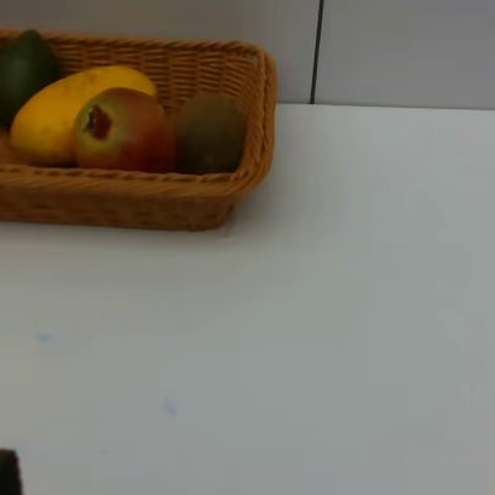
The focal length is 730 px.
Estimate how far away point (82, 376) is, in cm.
46.2
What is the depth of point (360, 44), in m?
0.63
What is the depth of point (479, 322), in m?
0.50
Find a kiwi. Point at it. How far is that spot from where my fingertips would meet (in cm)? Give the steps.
Where the fingertips would meet: at (281, 482), depth ~ 12.0 cm
Kiwi: at (212, 121), depth ~ 55.4 cm
Forward = object depth - fingertip depth = 55.4 - 12.0 = 43.4 cm
Right of the fingertips ~ -3.6 cm
Down from the fingertips ~ -16.2 cm
Total distance = sqrt(forward**2 + right**2 + down**2) = sqrt(43.4**2 + (-3.6)**2 + (-16.2)**2) = 46.5 cm
